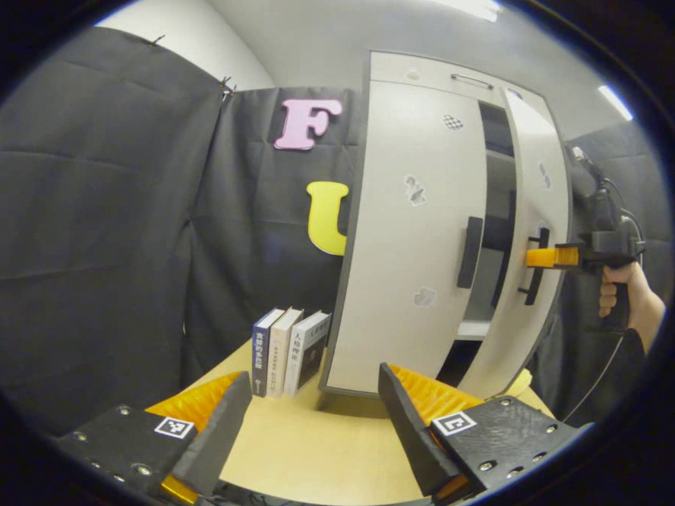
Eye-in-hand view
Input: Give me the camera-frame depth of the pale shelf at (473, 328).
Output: 54.4 cm
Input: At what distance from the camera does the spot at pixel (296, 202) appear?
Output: 98.3 cm
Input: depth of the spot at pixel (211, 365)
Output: 102.6 cm
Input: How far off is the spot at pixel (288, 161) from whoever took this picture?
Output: 98.8 cm
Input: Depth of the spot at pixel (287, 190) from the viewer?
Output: 98.4 cm
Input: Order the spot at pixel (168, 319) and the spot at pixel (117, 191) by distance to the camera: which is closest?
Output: The spot at pixel (117, 191)
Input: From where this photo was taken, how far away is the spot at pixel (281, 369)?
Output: 58.1 cm
